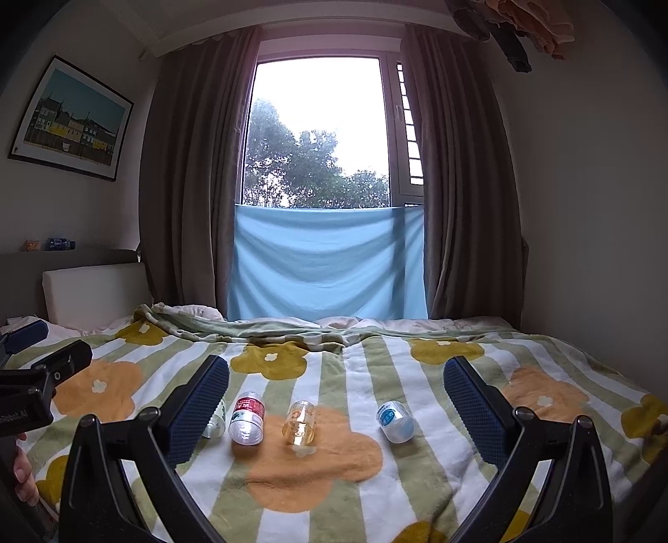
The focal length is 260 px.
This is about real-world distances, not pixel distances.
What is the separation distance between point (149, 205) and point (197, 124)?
1.688 feet

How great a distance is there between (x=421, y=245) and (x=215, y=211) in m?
1.112

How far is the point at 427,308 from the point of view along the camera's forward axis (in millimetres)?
1323

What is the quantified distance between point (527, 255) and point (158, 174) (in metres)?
2.095

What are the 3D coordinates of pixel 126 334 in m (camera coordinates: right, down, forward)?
(-0.767, 0.185, 0.712)

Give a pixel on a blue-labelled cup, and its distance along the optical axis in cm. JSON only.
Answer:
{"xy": [395, 421], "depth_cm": 40.4}

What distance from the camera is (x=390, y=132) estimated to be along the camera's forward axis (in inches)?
51.02

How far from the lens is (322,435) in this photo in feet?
1.441

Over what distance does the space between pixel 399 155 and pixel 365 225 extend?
1.572ft

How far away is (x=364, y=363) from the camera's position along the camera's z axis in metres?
0.732

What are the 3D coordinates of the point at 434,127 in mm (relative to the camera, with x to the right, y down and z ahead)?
(539, -838, 1103)

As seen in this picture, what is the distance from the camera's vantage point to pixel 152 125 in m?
1.028

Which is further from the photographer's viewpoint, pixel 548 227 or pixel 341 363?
pixel 548 227

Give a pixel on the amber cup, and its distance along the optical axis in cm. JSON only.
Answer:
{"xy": [299, 423], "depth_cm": 46.4}

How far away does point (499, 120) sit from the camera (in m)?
1.023

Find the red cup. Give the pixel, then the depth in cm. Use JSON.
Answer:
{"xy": [247, 418], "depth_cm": 40.5}

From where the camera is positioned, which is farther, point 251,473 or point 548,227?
point 548,227

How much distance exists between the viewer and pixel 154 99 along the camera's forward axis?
0.969 meters

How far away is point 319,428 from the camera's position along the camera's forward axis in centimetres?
46.2

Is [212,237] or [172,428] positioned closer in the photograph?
[172,428]

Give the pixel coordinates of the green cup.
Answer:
(215, 421)
